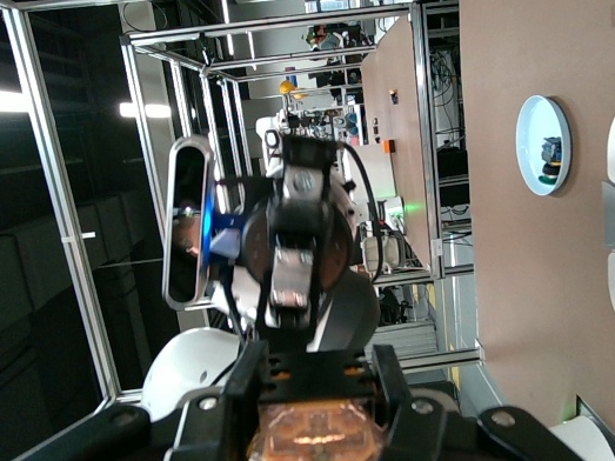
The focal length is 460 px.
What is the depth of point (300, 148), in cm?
29.7
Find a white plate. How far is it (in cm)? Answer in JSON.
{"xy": [541, 120], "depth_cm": 81.5}
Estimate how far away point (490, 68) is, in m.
1.076
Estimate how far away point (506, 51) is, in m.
0.979
